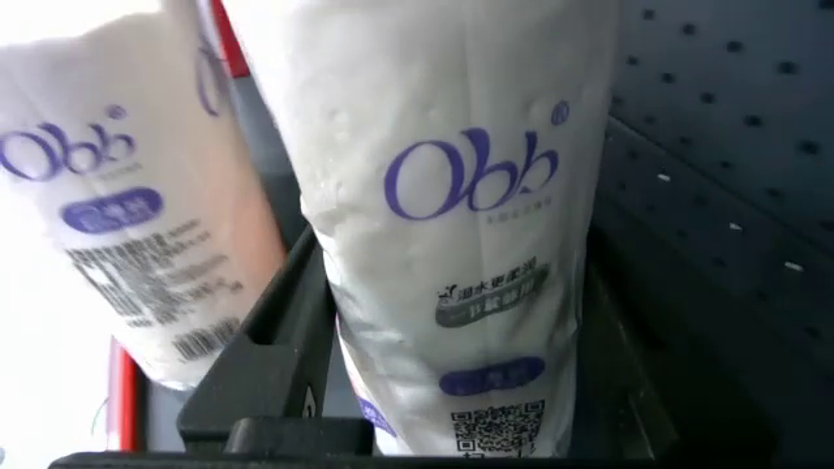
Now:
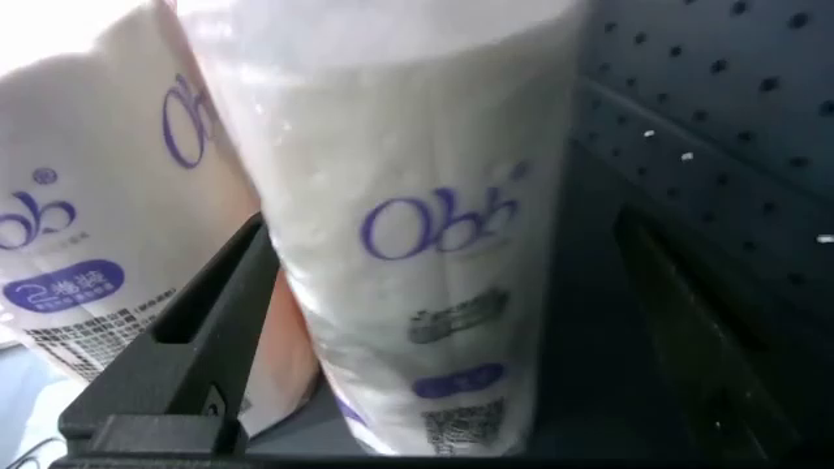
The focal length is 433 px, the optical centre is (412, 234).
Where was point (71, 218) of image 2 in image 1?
[131, 150]
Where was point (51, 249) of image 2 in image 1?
[110, 175]
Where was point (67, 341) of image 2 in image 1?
[104, 263]
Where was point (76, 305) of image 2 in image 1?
[119, 228]
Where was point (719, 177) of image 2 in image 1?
[629, 153]
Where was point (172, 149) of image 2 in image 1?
[202, 97]
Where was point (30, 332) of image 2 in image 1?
[71, 253]
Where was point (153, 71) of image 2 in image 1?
[190, 30]
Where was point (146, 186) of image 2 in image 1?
[185, 128]
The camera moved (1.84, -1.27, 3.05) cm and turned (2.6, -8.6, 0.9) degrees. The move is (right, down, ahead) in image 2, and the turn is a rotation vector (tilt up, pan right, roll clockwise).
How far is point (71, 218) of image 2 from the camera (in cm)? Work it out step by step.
In image 1: (131, 150)
Lens distortion: small
With the camera's turn undone = (131, 150) rotated by (-2.6, 8.6, -0.9) degrees = (216, 180)
Disparity in x = 216 − 71 = 145 px
Pixels from centre = 216 − 412 = -196 px
Depth = (focal length × move right − pixels from centre × move ahead) / disparity = (433 × 1.84 − (-196) × 3.05) / 145 = (796.72 − (-597.8)) / 145 = 1394.52 / 145 = 9.6 cm
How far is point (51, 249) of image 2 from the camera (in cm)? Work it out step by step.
In image 1: (110, 175)
Lens distortion: small
With the camera's turn undone = (110, 175) rotated by (-2.6, 8.6, -0.9) degrees = (199, 203)
Disparity in x = 199 − 51 = 148 px
Pixels from centre = 199 − 412 = -213 px
Depth = (focal length × move right − pixels from centre × move ahead) / disparity = (433 × 1.84 − (-213) × 3.05) / 148 = (796.72 − (-649.65)) / 148 = 1446.37 / 148 = 9.8 cm
